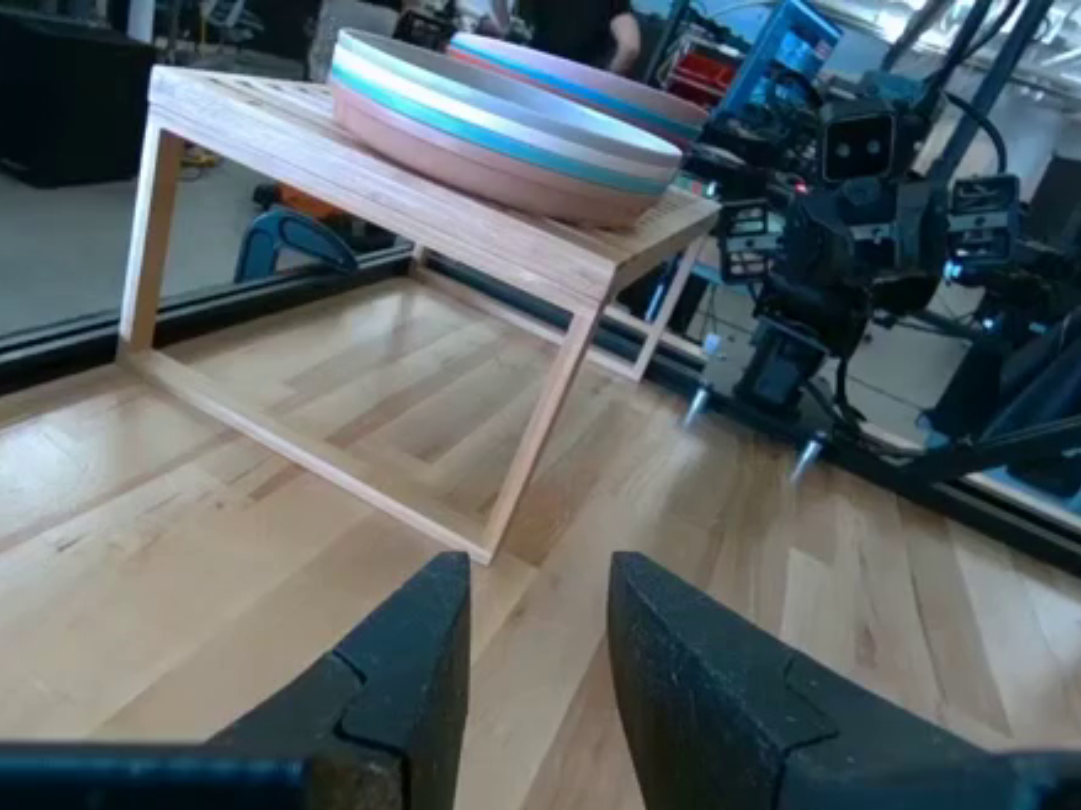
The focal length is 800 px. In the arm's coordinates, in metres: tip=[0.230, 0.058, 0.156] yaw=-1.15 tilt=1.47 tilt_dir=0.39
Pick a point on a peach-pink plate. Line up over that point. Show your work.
Peach-pink plate: pixel (451, 119)
Where the gripper would land: below the image
Offset right in the image ≈ -0.032 m
Offset up in the image ≈ 0.273 m
Image right, in the arm's axes = (cos(yaw), sin(yaw)) = (cos(-1.15), sin(-1.15)) = (0.408, -0.913)
Image up, in the arm's axes = (-sin(yaw), cos(yaw)) = (0.913, 0.408)
Move = offset right × image right + offset up × image up = -0.032 × (0.408, -0.913) + 0.273 × (0.913, 0.408) = (0.236, 0.141) m
New position = tip + move = (0.230, 0.058) + (0.236, 0.141) = (0.466, 0.199) m
Length of the move = √(0.236² + 0.141²) = 0.275 m
Lined up already (within 0.02 m)? 0.275 ≥ 0.02, so no
